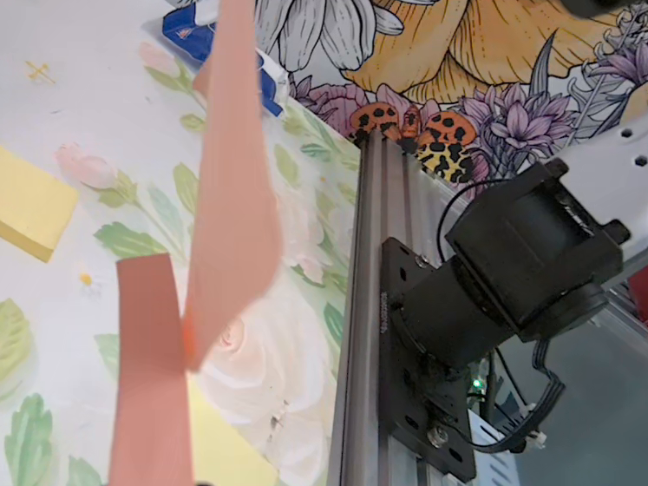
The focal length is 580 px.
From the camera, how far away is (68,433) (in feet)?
0.83

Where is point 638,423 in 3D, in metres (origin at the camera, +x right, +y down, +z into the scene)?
(0.283, 0.157, 0.682)

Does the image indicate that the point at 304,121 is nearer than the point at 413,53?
Yes

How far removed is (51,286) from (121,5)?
0.35 meters

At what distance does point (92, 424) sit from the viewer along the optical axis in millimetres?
266

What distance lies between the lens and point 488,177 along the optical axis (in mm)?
785

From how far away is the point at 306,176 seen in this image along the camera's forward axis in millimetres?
563

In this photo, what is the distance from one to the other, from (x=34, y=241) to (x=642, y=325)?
819 mm

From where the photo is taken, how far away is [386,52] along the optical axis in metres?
0.71

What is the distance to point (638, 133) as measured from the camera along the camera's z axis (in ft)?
1.35

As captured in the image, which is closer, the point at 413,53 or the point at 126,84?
the point at 126,84

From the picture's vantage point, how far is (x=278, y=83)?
1.903 ft

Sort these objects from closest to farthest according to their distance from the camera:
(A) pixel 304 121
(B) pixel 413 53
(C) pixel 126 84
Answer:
1. (C) pixel 126 84
2. (A) pixel 304 121
3. (B) pixel 413 53

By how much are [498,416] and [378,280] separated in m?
0.13

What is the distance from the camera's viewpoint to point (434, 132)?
2.486ft

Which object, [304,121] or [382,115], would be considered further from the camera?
[382,115]

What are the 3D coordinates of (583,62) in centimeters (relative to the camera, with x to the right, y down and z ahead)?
(25.9, -18.4, 70.4)

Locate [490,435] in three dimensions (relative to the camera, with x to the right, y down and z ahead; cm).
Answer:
(11.1, 12.9, 49.0)

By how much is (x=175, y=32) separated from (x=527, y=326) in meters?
0.37

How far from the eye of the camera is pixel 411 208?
26.40 inches

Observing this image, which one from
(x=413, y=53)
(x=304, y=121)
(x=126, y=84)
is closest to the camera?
(x=126, y=84)

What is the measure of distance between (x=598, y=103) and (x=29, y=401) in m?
0.67

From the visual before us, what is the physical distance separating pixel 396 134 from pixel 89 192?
0.48m
